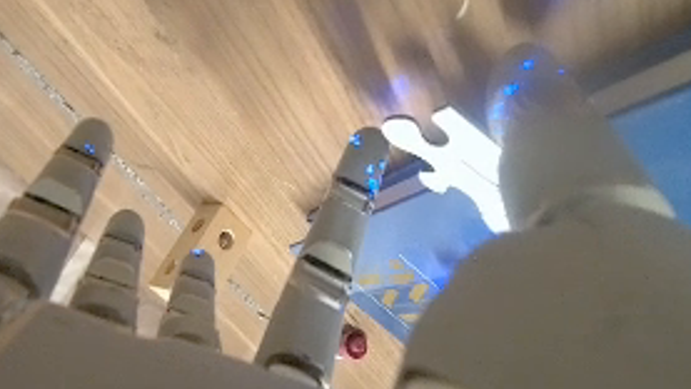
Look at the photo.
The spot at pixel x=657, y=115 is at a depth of 122 mm.
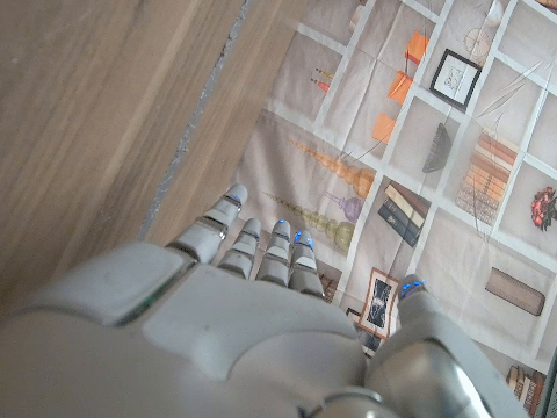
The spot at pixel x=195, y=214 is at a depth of 392 mm.
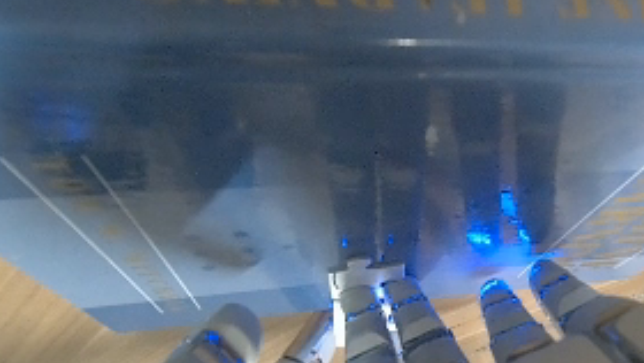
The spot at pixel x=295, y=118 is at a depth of 103 mm.
